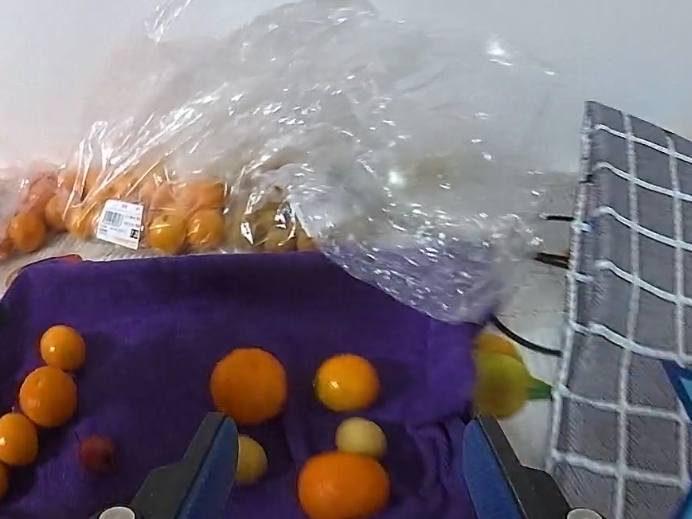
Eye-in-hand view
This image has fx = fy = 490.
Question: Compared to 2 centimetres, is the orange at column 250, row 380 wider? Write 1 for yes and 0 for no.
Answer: 1

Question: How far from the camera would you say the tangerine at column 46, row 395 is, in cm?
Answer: 25.6 centimetres.

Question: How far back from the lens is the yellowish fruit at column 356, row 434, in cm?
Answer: 23.9 centimetres.

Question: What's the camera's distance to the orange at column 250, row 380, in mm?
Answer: 254 millimetres.

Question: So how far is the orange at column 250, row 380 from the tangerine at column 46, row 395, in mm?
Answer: 134 millimetres.

